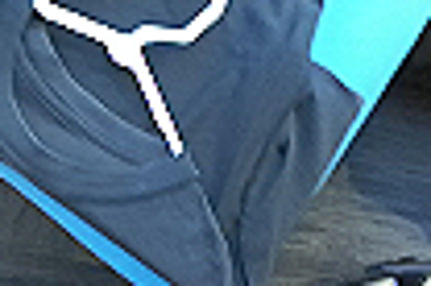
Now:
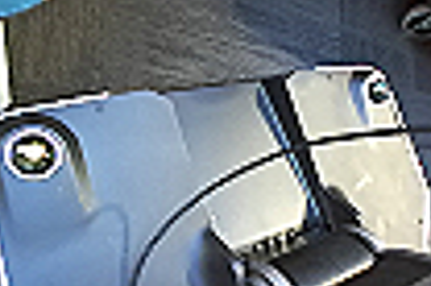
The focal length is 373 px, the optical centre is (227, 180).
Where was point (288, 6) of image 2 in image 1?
[398, 172]
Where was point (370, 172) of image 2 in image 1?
out of view
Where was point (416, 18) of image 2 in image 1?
out of view
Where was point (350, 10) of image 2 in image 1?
out of view
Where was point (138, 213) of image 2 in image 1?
out of view
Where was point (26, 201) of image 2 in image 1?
out of view
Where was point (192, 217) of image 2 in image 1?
out of view
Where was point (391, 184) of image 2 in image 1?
out of view
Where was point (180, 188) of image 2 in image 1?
out of view
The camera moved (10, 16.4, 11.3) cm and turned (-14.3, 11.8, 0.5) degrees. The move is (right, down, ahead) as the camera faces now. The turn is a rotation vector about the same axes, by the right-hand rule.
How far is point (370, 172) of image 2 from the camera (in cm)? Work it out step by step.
In image 1: out of view, so can't triangulate
Depth ~ 61.8 cm
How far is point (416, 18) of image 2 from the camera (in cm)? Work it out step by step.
In image 1: out of view, so can't triangulate
Depth ~ 115.7 cm
